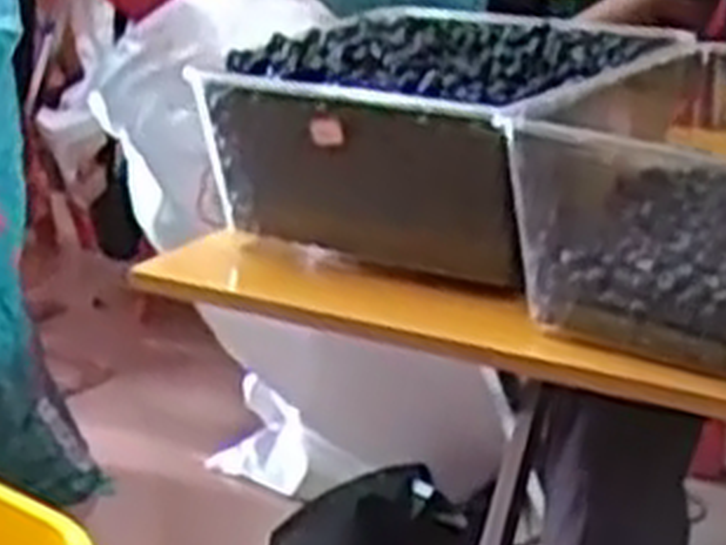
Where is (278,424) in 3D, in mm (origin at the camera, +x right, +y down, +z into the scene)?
(-106, 191, 1914)

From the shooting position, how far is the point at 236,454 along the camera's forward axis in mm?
1975

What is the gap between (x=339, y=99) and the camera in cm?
106.9

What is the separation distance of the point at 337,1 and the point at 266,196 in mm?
741

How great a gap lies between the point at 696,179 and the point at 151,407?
4.428 feet

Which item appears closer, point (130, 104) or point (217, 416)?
point (130, 104)

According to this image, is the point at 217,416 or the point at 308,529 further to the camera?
the point at 217,416

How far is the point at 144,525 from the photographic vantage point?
71.09 inches

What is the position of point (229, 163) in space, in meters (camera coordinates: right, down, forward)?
(-0.101, -0.082, 1.164)

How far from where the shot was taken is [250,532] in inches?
68.93

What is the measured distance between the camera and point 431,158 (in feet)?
3.456

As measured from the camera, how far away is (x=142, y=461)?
6.773ft

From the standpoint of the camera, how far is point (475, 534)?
5.533ft

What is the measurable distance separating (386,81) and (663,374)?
0.954ft

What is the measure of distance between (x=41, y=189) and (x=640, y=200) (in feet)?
6.689

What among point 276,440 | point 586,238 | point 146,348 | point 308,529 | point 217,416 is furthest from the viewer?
point 146,348

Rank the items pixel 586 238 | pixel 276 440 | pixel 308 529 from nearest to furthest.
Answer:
pixel 586 238
pixel 308 529
pixel 276 440

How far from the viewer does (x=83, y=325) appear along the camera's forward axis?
2.522 m

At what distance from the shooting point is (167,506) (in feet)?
6.187

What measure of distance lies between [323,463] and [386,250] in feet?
2.517

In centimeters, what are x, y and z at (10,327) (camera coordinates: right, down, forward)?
(-40.5, 6.4, 175.9)

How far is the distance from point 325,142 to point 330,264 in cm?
9.3

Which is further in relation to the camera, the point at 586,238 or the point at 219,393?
the point at 219,393
